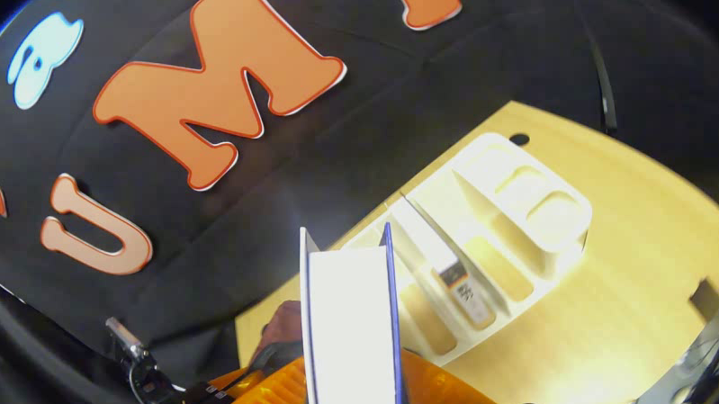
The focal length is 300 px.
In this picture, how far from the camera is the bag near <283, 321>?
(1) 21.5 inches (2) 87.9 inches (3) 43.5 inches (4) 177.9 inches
1

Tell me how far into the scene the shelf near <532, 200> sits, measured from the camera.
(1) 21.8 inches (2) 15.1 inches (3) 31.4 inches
2

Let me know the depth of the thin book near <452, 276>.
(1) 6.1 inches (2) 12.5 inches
2

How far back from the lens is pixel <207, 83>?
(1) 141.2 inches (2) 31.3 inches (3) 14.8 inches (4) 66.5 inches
3

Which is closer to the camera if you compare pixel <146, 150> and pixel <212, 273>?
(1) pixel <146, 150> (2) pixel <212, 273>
1

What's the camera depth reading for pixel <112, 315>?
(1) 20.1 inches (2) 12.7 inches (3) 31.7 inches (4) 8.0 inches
1

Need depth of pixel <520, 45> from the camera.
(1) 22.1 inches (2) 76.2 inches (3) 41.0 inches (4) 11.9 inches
1

